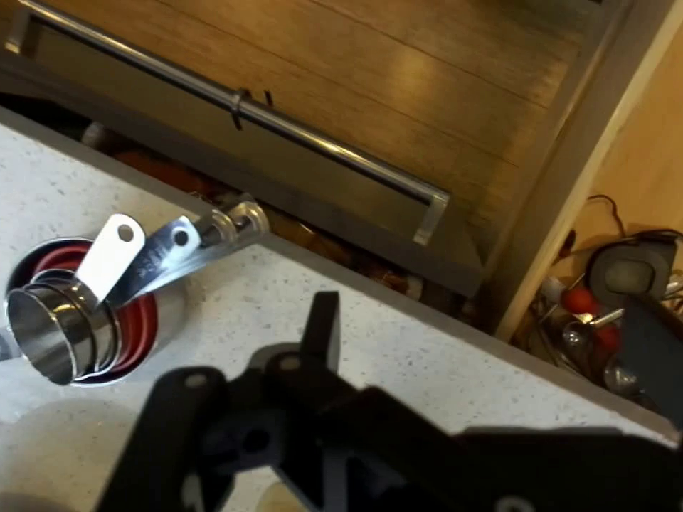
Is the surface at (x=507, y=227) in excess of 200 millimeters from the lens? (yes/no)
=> Yes
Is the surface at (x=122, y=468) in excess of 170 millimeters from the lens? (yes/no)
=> No
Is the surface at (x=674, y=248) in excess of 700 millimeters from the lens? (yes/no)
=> No
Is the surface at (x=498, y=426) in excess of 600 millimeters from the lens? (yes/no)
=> No
